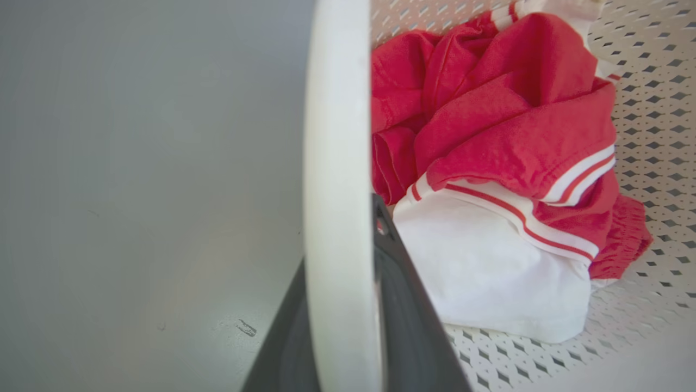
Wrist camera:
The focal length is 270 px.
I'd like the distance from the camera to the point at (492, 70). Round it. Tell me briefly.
The camera is separated from the point at (492, 70) by 17cm.
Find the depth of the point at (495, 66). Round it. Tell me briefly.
Measured from the camera, the point at (495, 66) is 17cm away.
